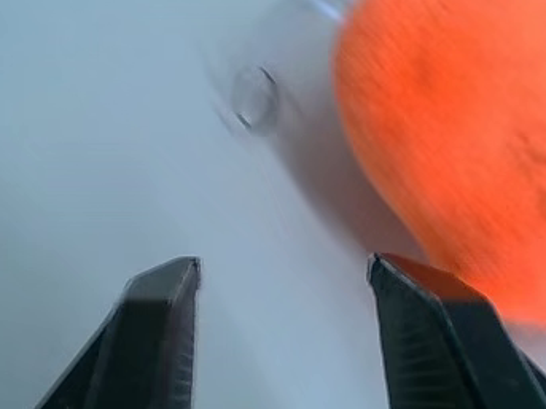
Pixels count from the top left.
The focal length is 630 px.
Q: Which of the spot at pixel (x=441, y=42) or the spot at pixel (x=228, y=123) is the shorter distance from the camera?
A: The spot at pixel (x=441, y=42).
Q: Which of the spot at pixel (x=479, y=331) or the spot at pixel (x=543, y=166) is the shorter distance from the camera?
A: The spot at pixel (x=479, y=331).
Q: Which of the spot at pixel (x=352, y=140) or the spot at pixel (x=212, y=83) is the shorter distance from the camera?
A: The spot at pixel (x=352, y=140).
